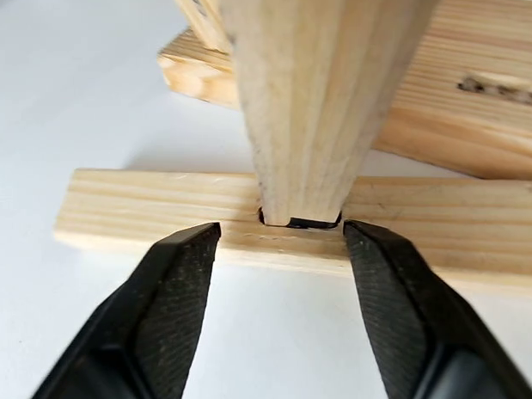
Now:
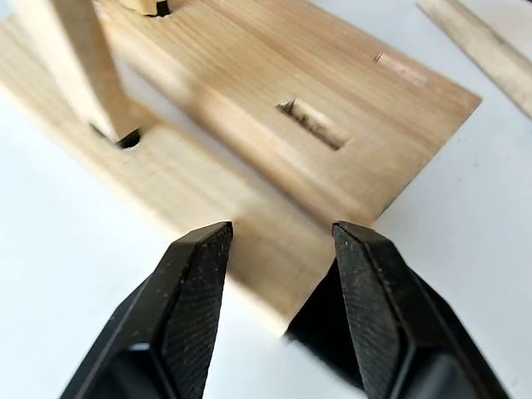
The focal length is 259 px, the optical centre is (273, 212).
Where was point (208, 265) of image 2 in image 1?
on the gripper
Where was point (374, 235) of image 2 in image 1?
on the gripper
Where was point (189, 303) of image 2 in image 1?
on the gripper
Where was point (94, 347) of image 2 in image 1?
on the gripper
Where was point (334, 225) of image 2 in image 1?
on the gripper
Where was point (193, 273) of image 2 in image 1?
on the gripper
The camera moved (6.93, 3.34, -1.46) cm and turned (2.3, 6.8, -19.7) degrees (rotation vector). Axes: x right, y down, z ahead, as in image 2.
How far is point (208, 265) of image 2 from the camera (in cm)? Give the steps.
In image 1: it moves with the camera, so can't triangulate
Depth by eye: about 7.4 cm
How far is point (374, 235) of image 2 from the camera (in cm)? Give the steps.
In image 1: it moves with the camera, so can't triangulate
Depth by eye: about 8.0 cm
